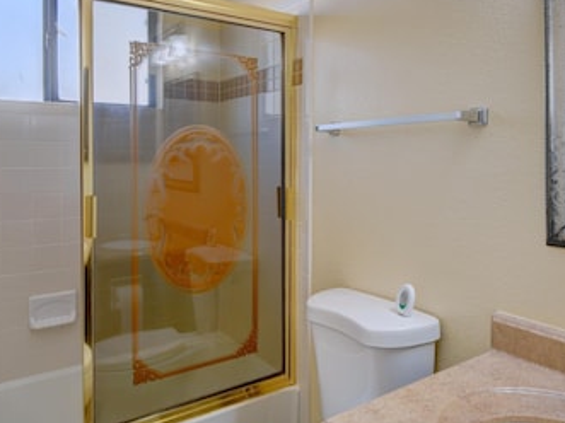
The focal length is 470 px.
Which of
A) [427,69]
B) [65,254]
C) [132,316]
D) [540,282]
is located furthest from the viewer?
[65,254]

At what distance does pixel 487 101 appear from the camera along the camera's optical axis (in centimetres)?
117

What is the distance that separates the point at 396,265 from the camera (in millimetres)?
1502

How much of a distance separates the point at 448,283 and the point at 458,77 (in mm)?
582

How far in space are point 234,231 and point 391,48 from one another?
95 centimetres

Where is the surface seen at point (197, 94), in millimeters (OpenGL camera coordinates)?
(-316, 449, -1799)

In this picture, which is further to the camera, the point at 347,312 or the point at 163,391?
the point at 163,391

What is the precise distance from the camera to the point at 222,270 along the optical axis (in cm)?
196

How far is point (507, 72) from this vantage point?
43.7 inches

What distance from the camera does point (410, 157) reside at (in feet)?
4.66

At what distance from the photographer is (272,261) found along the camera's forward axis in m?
2.03

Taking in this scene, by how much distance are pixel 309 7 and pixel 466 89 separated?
861mm

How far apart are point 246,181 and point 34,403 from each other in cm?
132

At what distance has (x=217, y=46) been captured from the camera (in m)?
1.82

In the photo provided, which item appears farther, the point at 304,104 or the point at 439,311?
the point at 304,104

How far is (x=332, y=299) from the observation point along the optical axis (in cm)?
157

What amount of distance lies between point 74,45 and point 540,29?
5.17 ft

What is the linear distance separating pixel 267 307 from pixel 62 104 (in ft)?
4.19

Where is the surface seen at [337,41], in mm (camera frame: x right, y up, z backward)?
(208, 638, -1702)

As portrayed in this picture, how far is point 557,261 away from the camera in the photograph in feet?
3.46

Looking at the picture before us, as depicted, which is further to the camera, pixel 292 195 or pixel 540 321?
pixel 292 195

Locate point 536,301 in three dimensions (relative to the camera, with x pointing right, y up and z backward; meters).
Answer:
(0.61, -0.21, -1.11)

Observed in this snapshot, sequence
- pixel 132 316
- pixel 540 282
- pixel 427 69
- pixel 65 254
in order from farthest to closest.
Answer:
pixel 65 254 → pixel 132 316 → pixel 427 69 → pixel 540 282
